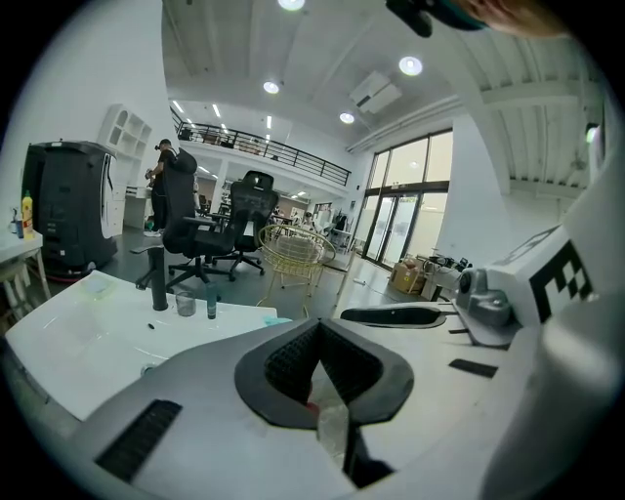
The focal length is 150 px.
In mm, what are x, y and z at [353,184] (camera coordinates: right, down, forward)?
(1578, -2715, 5795)

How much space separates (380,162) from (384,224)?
2.553 m

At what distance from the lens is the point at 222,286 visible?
3.971 ft

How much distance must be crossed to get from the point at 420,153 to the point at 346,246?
12.821 feet

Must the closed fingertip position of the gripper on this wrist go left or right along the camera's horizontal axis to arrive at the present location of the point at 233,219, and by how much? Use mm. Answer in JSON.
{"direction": "left", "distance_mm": 812}

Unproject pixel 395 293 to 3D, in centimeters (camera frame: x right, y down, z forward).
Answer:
(142.6, 79.7, 236.3)

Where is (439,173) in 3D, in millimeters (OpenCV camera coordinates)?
(3087, -1872, 2770)

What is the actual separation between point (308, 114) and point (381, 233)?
514.2 centimetres

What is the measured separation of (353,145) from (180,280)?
22.455 ft

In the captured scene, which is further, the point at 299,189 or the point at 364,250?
the point at 299,189

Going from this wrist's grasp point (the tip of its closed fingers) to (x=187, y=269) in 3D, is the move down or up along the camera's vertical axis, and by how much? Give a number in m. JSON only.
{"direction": "down", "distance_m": 0.123}

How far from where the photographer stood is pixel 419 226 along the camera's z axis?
3.299 metres

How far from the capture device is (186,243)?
821mm

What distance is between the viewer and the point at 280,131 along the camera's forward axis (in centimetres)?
497.2

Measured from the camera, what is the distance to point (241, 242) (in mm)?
1389

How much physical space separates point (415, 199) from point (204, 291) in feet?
15.453

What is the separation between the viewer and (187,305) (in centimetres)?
29.5

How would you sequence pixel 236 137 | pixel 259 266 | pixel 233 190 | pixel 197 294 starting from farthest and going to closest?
1. pixel 236 137
2. pixel 259 266
3. pixel 233 190
4. pixel 197 294

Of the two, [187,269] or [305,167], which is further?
[305,167]

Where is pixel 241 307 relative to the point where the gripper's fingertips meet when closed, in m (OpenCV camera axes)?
(-0.233, 0.126, 0.296)

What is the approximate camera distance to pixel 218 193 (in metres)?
4.494

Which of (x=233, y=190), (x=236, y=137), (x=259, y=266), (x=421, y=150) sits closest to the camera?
(x=233, y=190)

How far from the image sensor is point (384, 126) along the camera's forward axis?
367.9 cm

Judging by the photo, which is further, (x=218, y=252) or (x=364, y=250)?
(x=364, y=250)

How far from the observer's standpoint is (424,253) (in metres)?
3.062

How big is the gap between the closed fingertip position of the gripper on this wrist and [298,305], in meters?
1.309

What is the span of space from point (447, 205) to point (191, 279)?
13.826 feet
